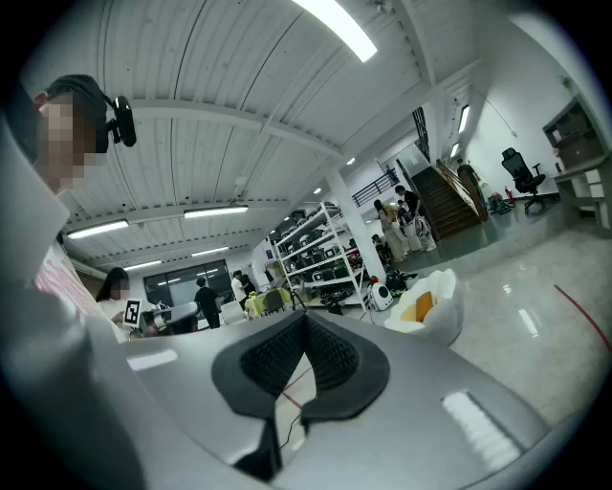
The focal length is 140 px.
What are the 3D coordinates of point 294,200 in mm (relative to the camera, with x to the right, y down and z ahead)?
(-322, -986, 3616)

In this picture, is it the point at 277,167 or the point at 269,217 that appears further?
the point at 269,217

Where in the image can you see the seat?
(443, 298)

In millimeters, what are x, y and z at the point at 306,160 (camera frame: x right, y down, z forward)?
(-4, -1493, 2552)

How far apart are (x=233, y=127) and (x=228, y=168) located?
73.8 cm

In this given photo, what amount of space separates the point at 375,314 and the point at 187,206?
12.201 ft

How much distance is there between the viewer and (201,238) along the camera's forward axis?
387.3cm

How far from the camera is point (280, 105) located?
1.34 metres

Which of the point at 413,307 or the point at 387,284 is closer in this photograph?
the point at 413,307

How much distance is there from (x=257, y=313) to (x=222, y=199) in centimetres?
251.0

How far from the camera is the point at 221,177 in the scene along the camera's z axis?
6.900 feet

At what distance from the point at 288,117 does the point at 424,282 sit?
2.56 m

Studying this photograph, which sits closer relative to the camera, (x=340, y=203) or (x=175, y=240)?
(x=340, y=203)

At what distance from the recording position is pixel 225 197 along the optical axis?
103.88 inches

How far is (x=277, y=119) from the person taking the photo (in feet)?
4.99

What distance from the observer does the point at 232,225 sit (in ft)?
13.12

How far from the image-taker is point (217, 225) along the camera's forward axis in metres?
3.58

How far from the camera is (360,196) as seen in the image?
803.4 centimetres
